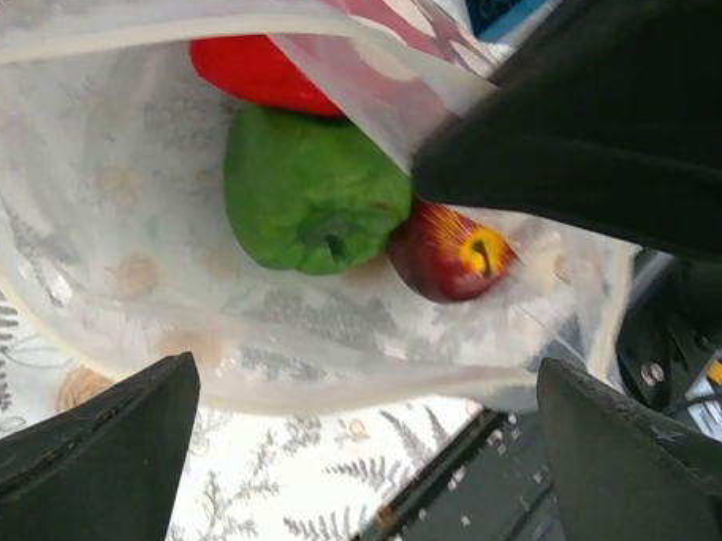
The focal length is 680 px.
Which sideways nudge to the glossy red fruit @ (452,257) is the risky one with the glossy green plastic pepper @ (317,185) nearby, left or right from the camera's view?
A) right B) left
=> B)
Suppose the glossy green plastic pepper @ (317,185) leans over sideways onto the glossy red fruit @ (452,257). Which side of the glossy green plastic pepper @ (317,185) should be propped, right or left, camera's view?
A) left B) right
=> B)
